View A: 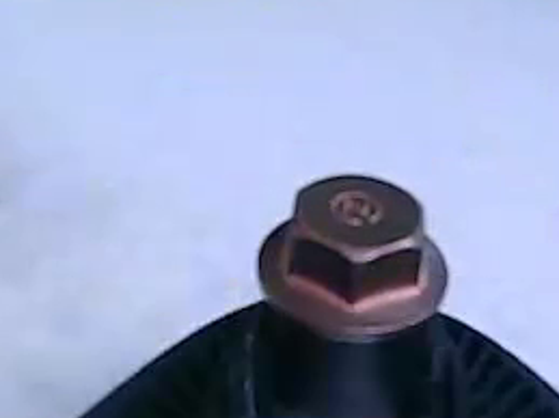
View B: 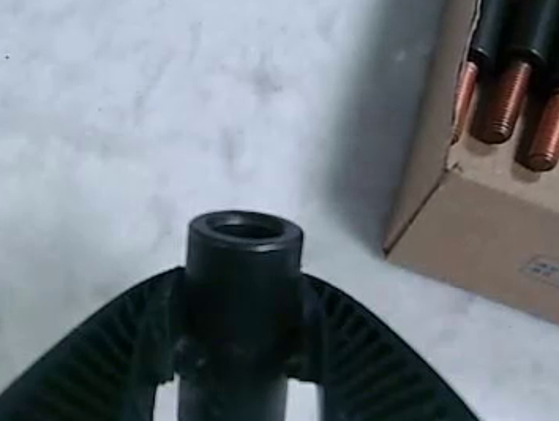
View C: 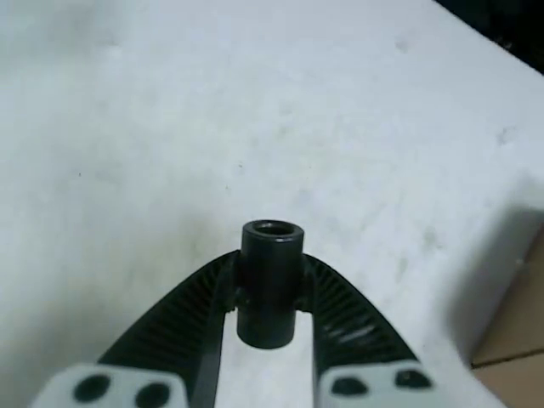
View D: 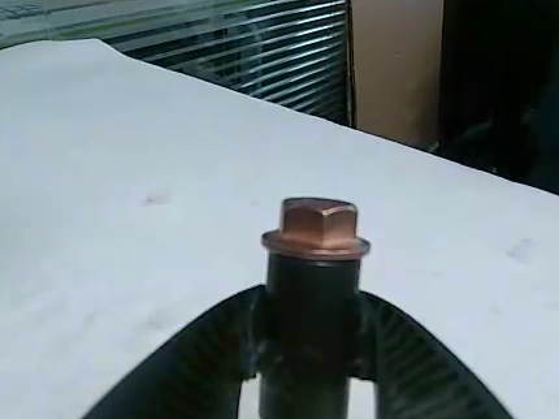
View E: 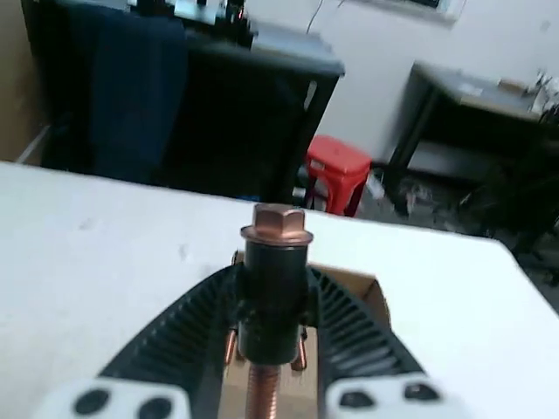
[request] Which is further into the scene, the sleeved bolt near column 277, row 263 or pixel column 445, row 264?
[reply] Pixel column 445, row 264
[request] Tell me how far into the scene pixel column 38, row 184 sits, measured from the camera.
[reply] 19.5 inches
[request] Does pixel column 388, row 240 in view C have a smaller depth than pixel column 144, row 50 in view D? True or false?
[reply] True
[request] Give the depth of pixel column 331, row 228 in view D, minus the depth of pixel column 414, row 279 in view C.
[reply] -3.6 inches
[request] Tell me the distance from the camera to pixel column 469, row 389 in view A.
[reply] 4.4 inches
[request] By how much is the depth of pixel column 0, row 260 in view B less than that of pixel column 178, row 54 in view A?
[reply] 7.2 inches
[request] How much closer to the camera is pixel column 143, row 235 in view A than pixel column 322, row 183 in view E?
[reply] 51.6 inches
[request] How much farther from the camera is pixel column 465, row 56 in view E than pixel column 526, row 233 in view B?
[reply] 77.4 inches
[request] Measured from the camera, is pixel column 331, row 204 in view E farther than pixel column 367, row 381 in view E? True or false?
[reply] True
